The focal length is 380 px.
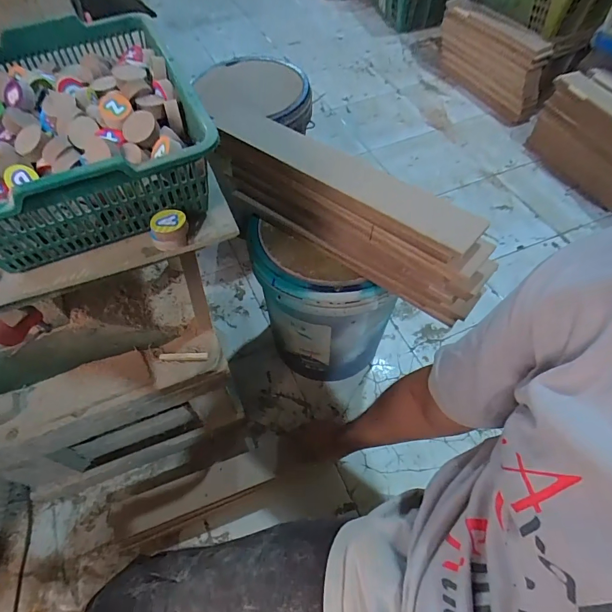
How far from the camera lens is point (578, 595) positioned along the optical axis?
19.3 centimetres

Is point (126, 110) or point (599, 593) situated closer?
point (599, 593)

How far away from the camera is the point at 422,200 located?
1.37 m

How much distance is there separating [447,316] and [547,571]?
39.0 centimetres

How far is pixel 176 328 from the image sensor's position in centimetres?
60.2

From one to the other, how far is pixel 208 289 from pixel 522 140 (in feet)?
4.03

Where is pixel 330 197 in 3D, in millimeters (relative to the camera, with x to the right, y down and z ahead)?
(31, -150, 561)

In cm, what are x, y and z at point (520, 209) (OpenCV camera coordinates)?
(67.9, -29.9, 132.0)

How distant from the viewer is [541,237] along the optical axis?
1.23m

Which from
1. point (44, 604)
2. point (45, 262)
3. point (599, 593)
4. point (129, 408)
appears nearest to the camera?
point (599, 593)

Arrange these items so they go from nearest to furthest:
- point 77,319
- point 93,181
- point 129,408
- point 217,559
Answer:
point 93,181 → point 217,559 → point 77,319 → point 129,408

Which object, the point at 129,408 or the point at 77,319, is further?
the point at 129,408

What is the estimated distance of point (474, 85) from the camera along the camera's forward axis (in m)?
1.64

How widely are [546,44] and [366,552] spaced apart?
169.6cm

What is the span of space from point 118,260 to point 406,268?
0.38 meters

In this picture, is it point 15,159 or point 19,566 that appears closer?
point 15,159

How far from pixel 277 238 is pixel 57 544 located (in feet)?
2.50

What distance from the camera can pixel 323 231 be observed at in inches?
24.80

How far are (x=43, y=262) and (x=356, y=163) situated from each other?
47.89 inches

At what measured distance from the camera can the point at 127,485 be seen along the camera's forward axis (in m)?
0.79

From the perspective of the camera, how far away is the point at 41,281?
330 millimetres

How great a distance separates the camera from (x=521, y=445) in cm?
25.6

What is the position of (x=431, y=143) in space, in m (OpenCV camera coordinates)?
(0.449, -0.581, 1.505)
